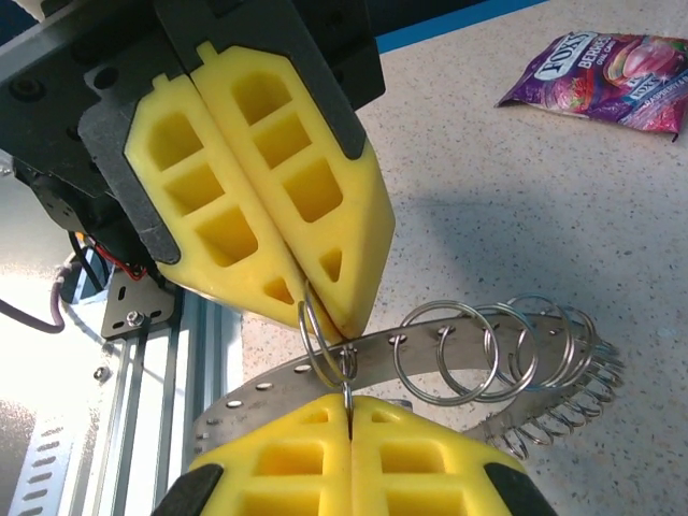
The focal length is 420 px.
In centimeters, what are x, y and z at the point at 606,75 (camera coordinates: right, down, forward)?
(23.8, -17.0, 38.0)

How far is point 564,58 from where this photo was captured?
1.338 feet

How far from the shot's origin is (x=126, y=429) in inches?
12.05

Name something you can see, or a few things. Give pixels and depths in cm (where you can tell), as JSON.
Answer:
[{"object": "keyring", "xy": [311, 334]}, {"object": "snack packet", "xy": [602, 81], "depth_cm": 37.9}, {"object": "rail", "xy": [43, 431], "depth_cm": 32.2}]

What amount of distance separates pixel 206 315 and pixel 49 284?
0.655 ft

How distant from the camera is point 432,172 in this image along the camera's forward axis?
0.398 m

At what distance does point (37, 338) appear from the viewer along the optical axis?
385mm

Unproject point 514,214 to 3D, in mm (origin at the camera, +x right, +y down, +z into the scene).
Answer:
(139, -39, 346)

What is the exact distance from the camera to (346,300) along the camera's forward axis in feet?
0.281

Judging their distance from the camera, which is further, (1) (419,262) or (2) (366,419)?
(1) (419,262)

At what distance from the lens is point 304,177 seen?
8.7 centimetres

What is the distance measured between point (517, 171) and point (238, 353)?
28.6 cm

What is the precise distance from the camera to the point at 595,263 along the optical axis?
302mm

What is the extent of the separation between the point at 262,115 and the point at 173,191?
0.026 meters

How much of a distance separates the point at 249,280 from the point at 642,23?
1.917 feet

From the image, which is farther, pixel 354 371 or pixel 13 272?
pixel 13 272

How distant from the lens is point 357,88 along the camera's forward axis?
138 millimetres

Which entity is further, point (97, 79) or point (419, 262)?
point (419, 262)
